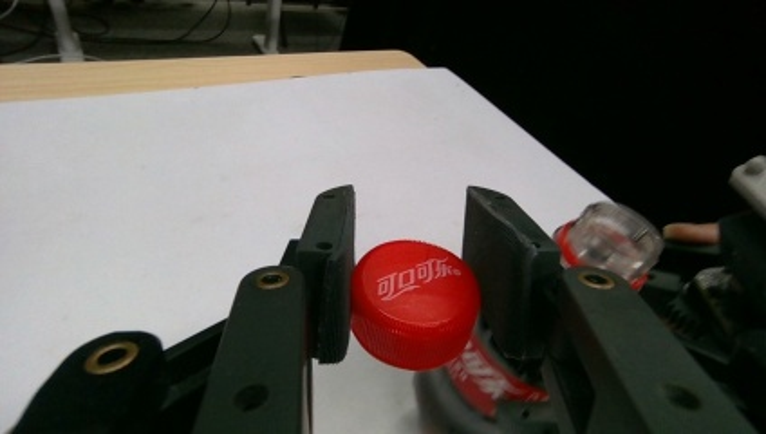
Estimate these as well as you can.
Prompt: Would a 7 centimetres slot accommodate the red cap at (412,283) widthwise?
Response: Yes

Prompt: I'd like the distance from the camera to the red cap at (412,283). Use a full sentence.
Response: The range from the camera to the red cap at (412,283) is 9.2 centimetres.

